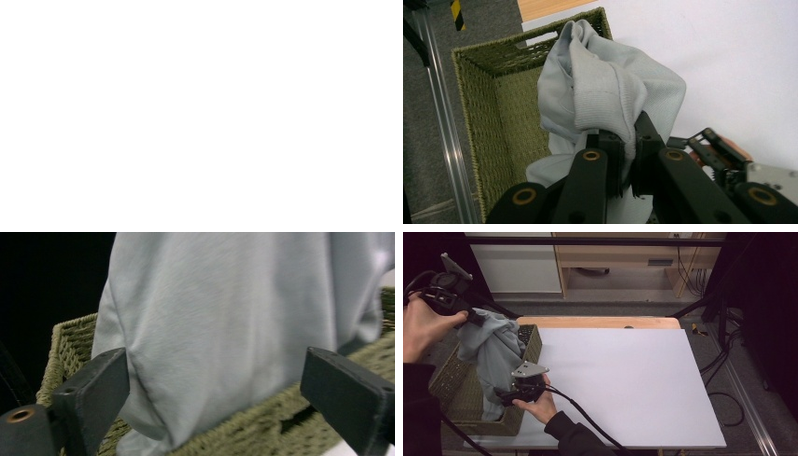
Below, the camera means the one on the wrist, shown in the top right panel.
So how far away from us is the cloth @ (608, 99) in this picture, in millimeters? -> 92
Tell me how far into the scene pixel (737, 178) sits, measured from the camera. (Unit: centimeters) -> 22.7
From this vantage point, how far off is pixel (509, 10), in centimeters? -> 114.5
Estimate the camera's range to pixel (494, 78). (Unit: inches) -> 17.2
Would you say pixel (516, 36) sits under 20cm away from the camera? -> No.
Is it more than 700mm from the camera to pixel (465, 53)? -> No.
